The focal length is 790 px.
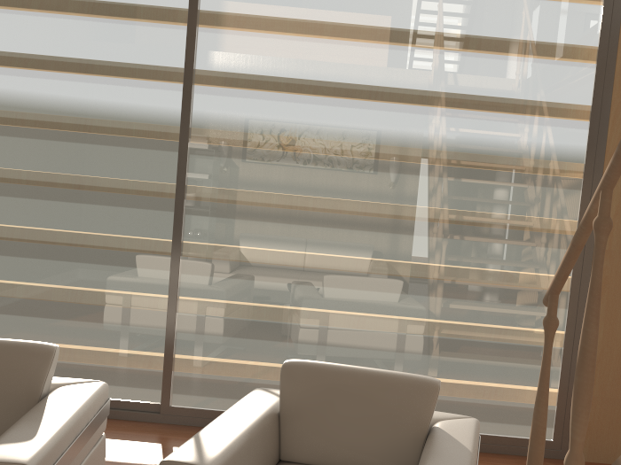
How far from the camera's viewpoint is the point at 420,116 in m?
4.12

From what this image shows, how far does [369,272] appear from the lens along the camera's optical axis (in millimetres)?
4194

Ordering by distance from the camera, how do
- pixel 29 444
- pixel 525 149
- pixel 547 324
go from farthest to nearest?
pixel 525 149, pixel 547 324, pixel 29 444

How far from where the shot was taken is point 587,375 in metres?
2.03

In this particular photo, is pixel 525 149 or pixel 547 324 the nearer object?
pixel 547 324

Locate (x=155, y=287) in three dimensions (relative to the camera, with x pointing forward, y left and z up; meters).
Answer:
(4.31, 0.83, -0.30)

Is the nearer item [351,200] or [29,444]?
[29,444]

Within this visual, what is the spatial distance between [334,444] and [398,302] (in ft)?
5.07

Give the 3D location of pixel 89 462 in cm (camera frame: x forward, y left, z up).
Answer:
(279, 77, -81)

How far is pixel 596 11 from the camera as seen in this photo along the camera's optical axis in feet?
13.2

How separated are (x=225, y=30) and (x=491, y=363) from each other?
226 cm

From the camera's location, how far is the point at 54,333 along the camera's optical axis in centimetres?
436

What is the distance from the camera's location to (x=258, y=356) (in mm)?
4266

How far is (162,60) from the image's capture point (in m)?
4.23

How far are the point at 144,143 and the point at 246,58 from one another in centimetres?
71

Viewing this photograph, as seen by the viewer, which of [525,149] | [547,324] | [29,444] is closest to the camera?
[29,444]

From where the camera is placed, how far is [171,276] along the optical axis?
14.0ft

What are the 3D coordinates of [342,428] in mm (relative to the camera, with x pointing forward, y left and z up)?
(2747, -114, -689)

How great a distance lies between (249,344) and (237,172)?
3.05 feet

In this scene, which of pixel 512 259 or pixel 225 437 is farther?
pixel 512 259

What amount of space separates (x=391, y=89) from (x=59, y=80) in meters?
1.75

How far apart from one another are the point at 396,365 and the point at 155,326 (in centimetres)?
132

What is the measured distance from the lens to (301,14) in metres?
4.13
